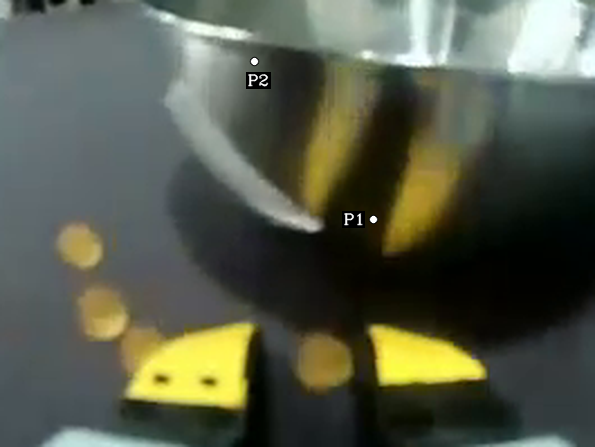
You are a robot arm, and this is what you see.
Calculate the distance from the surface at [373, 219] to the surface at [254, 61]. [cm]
4 cm.
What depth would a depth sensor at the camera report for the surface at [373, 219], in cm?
11 cm.
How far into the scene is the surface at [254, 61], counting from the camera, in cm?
9 cm.
